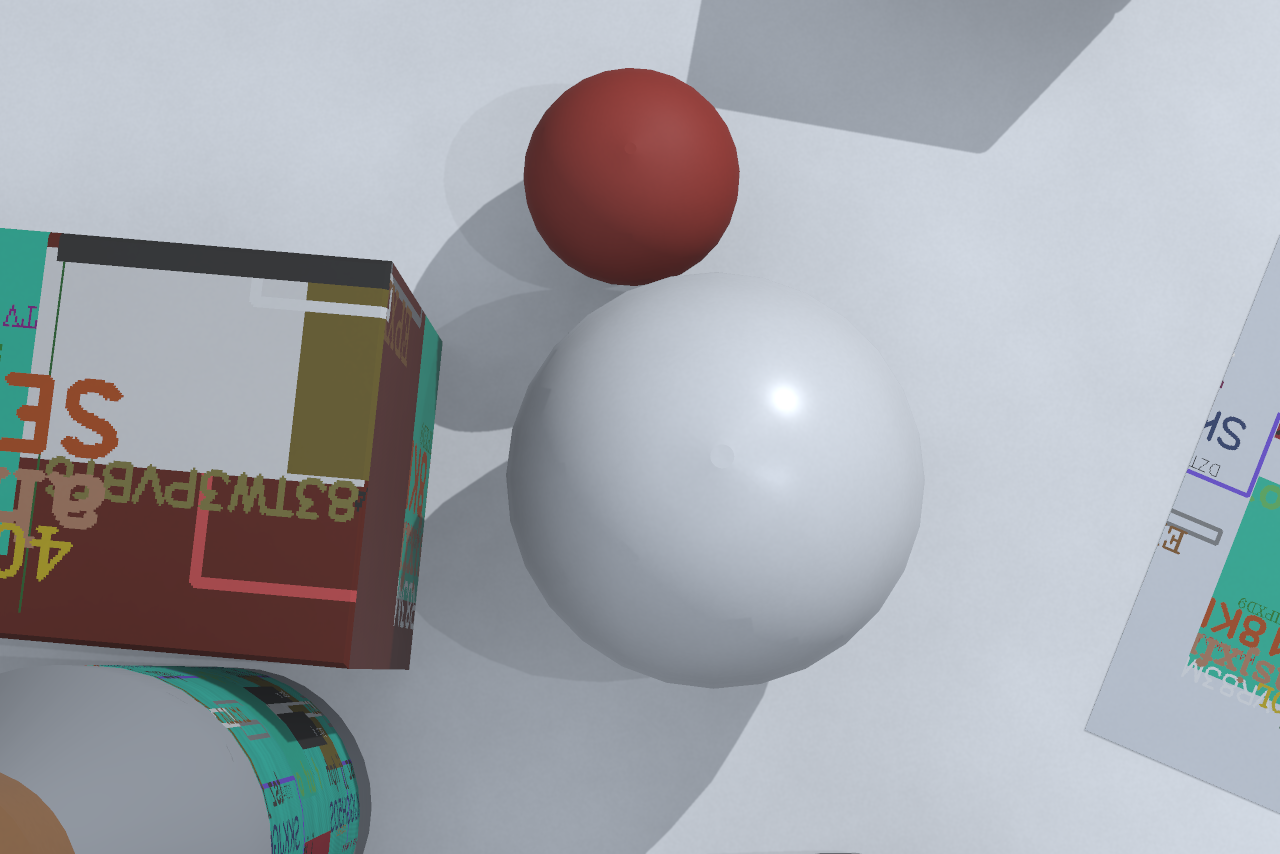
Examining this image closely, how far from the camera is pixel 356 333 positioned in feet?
0.96

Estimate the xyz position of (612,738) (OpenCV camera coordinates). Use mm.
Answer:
(-5, 59, 358)

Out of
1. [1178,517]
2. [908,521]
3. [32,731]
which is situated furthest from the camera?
[1178,517]

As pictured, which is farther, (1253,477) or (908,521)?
(1253,477)

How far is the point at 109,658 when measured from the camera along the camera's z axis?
36.1 centimetres

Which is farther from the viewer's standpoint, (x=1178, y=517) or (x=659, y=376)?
(x=1178, y=517)

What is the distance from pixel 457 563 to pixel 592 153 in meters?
0.08

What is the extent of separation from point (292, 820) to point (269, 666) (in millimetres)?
84

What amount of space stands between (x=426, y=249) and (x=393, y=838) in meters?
0.11

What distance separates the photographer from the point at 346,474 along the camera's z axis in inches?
11.42

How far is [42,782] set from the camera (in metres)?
0.22

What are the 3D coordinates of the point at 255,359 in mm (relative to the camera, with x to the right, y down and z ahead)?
(-59, -10, 292)

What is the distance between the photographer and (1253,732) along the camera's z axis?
35.7 centimetres

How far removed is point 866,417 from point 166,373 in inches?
4.31

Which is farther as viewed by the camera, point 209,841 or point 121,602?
point 121,602

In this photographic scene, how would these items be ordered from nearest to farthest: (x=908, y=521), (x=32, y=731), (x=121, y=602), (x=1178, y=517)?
1. (x=32, y=731)
2. (x=121, y=602)
3. (x=908, y=521)
4. (x=1178, y=517)

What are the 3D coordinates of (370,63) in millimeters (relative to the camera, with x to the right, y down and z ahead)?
(-53, -72, 375)

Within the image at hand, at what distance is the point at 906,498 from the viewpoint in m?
0.31

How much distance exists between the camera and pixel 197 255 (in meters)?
0.29

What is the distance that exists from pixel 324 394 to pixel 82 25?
12.9 cm

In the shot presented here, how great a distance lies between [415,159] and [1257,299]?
16.6 centimetres

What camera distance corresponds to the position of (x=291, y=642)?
28.7 centimetres

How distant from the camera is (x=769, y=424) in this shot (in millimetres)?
295
